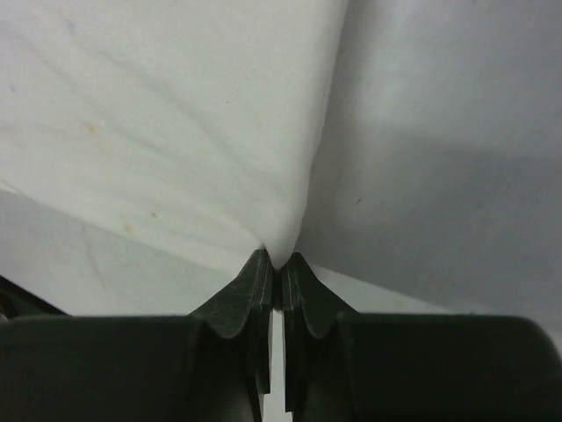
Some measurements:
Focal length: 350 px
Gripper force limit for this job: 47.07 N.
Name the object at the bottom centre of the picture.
Black gripper fingers
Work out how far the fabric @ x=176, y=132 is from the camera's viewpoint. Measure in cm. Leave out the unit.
14.7
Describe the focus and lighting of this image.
The image is soft and slightly blurry, with dim, uneven lighting and shadow on the right.
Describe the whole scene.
A black two-fingered gripper is pinching the edge of a white or cream cloth with a few small yellowish-orange marks. Behind it is a pale, greyish surface with a shadow across the right side, and a dark object shows at the lower left edge.
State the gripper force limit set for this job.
The gripper force limit is 47.07 N.
